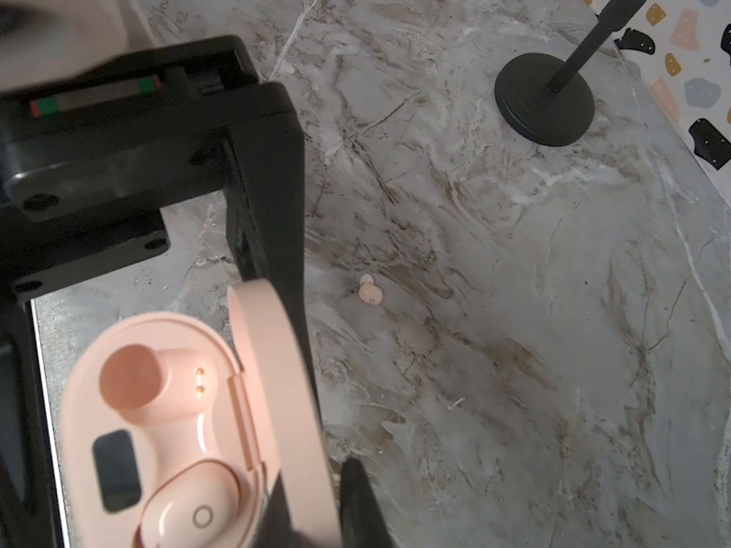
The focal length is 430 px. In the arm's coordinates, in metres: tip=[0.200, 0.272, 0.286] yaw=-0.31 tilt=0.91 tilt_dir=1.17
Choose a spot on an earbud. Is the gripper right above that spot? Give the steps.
Earbud: at (191, 509)
Going straight down, the gripper lands at: (317, 483)
Offset right in the image ≈ -0.026 m
Offset up in the image ≈ -0.004 m
Image right, in the arm's axes = (cos(yaw), sin(yaw)) = (cos(-0.31), sin(-0.31)) = (0.952, -0.305)
Image up, in the arm's axes = (-sin(yaw), cos(yaw)) = (0.305, 0.952)
Move = offset right * image right + offset up * image up = -0.026 * (0.952, -0.305) + (-0.004) * (0.305, 0.952) = (-0.026, 0.004) m
Target = tip + move = (0.200, 0.272) + (-0.026, 0.004) = (0.174, 0.276) m
Length of the move = sqrt((-0.026)^2 + 0.004^2) = 0.026 m
Lined up (within 0.02 m)? 0.026 >= 0.02, so no
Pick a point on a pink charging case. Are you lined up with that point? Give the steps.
Pink charging case: at (170, 404)
Going straight down, the gripper lands at: (317, 483)
Offset right in the image ≈ -0.034 m
Offset up in the image ≈ 0.015 m
Image right, in the arm's axes = (cos(yaw), sin(yaw)) = (cos(-0.31), sin(-0.31)) = (0.952, -0.305)
Image up, in the arm's axes = (-sin(yaw), cos(yaw)) = (0.305, 0.952)
Move = offset right * image right + offset up * image up = -0.034 * (0.952, -0.305) + 0.015 * (0.305, 0.952) = (-0.028, 0.025) m
Target = tip + move = (0.200, 0.272) + (-0.028, 0.025) = (0.172, 0.297) m
Length of the move = sqrt((-0.028)^2 + 0.025^2) = 0.038 m
Lined up (within 0.02 m)? 0.038 >= 0.02, so no
